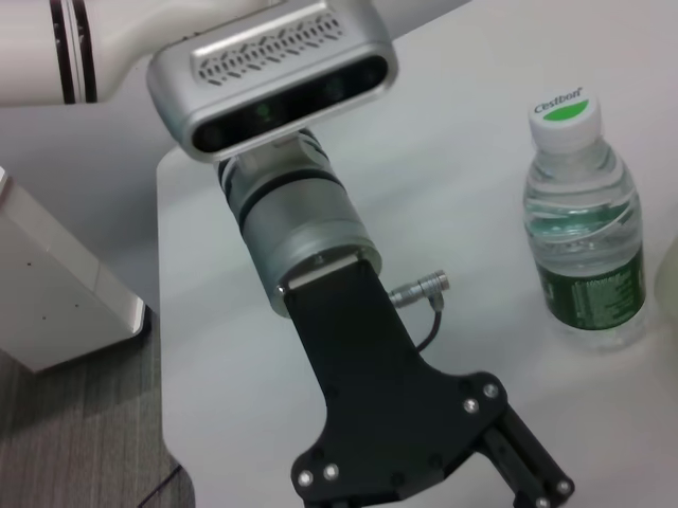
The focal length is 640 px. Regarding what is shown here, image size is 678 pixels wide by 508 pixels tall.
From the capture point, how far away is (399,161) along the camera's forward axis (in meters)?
0.596

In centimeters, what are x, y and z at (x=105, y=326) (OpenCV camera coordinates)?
(-56.4, 16.7, 151.4)

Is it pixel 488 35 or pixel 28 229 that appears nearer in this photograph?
pixel 488 35

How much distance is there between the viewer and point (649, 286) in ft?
1.387

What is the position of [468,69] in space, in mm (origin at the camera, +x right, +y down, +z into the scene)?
(123, -187, 646)

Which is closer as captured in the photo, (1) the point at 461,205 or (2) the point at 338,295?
(2) the point at 338,295

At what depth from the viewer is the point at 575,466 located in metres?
0.369

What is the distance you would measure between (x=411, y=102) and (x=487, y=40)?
0.105 meters

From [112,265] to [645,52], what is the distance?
2.303 ft

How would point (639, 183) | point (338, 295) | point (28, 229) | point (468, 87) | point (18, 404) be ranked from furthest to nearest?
point (18, 404) > point (28, 229) > point (468, 87) > point (639, 183) > point (338, 295)

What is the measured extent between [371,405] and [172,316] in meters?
0.359

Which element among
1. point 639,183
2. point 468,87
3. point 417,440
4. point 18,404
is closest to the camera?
point 417,440

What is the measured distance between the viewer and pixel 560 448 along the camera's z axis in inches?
14.92

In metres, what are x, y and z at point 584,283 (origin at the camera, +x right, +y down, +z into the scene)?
(0.130, 0.015, 0.353)

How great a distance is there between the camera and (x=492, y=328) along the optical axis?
446mm

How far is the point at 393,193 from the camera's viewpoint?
572 millimetres

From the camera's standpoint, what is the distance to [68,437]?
1.496m

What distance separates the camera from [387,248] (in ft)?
1.746

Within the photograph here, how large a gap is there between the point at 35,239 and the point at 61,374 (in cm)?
49.3

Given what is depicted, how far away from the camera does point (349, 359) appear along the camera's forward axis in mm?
273

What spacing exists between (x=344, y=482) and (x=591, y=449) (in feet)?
0.628

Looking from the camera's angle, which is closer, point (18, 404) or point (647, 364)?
point (647, 364)

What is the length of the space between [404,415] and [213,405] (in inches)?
10.93
